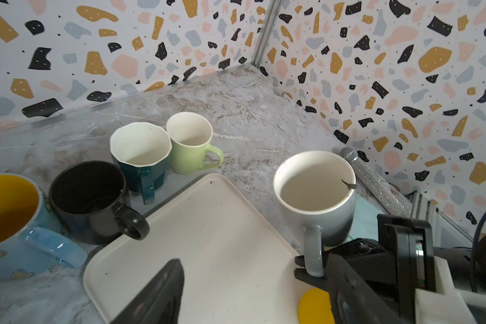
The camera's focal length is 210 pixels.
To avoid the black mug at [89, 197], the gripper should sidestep right.
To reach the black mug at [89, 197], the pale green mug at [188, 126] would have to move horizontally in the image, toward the left.
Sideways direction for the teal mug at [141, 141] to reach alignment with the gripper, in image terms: right.
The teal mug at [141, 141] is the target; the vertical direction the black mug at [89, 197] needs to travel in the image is up.
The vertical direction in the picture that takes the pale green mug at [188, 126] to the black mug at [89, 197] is down.
